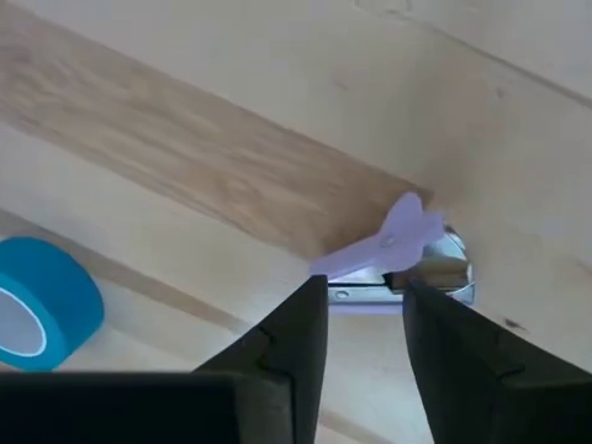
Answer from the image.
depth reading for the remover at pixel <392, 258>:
12 centimetres.
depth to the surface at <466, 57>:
11 centimetres.
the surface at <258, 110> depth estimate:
13 centimetres.
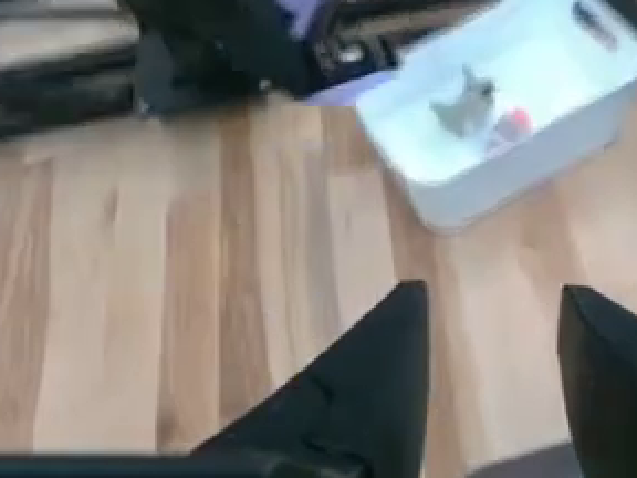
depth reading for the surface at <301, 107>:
62 centimetres.
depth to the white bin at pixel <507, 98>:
56 centimetres.
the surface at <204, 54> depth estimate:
62 centimetres.
